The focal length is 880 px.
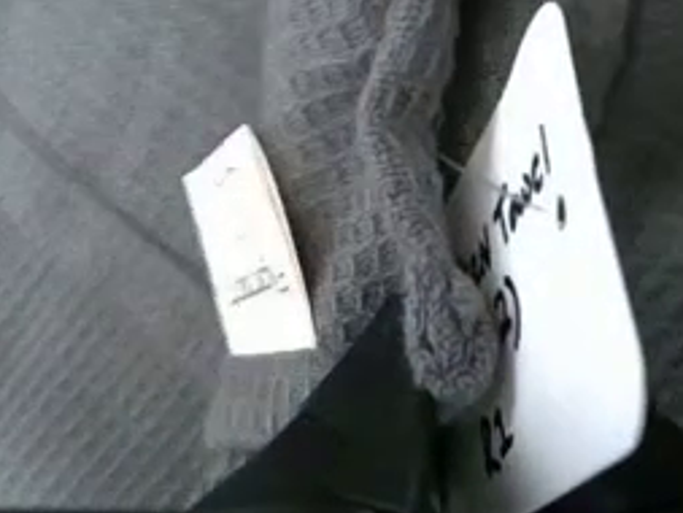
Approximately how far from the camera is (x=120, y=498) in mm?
151

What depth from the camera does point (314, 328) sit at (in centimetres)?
12.9

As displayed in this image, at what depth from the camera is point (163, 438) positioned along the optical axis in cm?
15.0

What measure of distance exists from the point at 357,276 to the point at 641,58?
49 mm

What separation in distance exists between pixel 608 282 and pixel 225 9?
94mm

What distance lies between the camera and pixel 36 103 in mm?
159

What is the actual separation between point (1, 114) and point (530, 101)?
118 mm

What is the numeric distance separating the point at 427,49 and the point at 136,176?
61 mm

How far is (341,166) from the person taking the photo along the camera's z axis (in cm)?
12.5

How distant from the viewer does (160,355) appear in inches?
5.98

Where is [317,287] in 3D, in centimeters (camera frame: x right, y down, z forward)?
(-0.4, 0.4, 13.1)

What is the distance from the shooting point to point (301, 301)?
13.1 centimetres

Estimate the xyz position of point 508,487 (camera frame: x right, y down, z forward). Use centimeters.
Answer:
(1.5, 2.0, 8.0)

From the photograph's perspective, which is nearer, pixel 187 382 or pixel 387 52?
pixel 387 52

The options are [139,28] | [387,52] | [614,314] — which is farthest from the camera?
[139,28]

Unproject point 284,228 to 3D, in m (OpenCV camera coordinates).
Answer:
(-0.009, -0.004, 0.132)

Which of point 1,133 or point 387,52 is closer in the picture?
point 387,52

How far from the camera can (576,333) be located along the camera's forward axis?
7.0 centimetres

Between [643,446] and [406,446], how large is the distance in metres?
0.018

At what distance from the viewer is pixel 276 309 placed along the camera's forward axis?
13.5 cm

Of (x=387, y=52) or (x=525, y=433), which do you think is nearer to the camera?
(x=525, y=433)

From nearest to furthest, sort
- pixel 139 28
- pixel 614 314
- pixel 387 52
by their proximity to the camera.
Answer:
pixel 614 314, pixel 387 52, pixel 139 28
